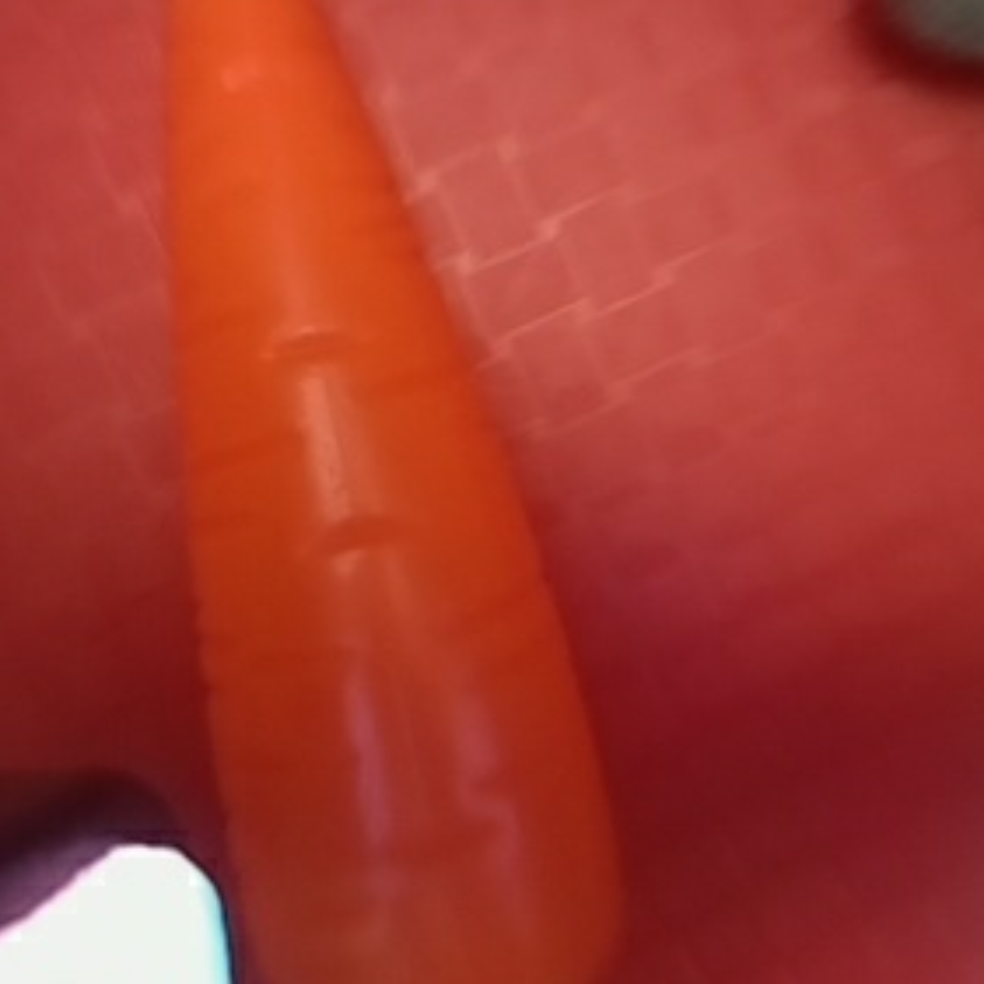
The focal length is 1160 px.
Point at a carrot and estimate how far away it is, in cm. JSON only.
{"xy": [358, 586], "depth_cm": 7.9}
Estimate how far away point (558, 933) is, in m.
0.082
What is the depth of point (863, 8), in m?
0.116
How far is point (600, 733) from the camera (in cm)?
11.4
